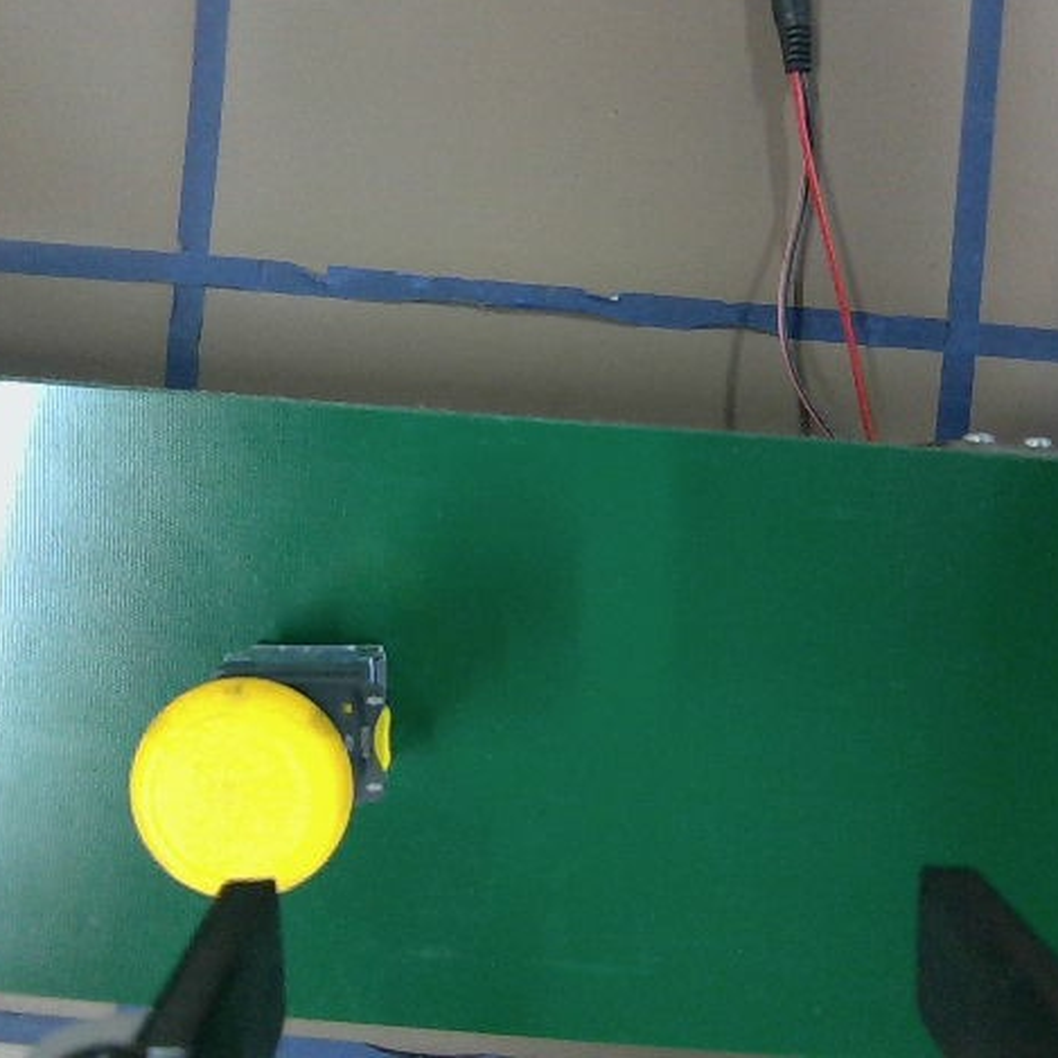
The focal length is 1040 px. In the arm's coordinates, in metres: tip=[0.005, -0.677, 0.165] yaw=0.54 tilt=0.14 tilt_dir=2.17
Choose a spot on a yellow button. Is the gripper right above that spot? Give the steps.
Yellow button: pixel (242, 781)
Going straight down, the gripper lands at: (570, 778)
Gap right in the image: about -0.061 m
Gap up in the image: about 0.013 m
Image right, in the arm's axes = (cos(yaw), sin(yaw)) = (cos(0.54), sin(0.54)) = (0.858, 0.514)
Image up, in the arm's axes = (-sin(yaw), cos(yaw)) = (-0.514, 0.858)
Move = gap right * image right + gap up * image up = -0.061 * (0.858, 0.514) + 0.013 * (-0.514, 0.858) = (-0.059, -0.020) m
Target = tip + move = (0.005, -0.677) + (-0.059, -0.020) = (-0.054, -0.697) m
Length of the move = sqrt((-0.059)^2 + (-0.020)^2) = 0.062 m
Lined up (within 0.02 m)? 0.062 >= 0.02, so no
